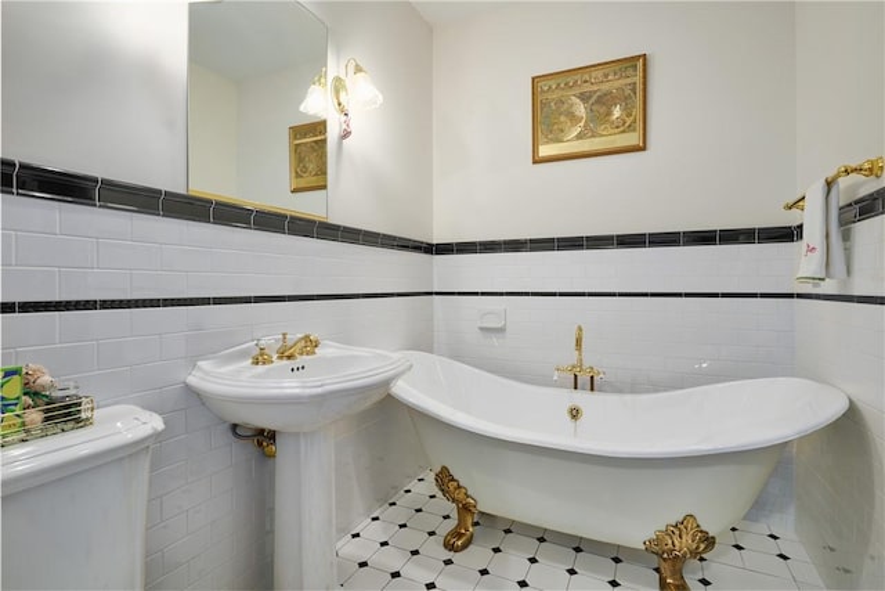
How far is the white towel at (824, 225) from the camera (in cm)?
147.2
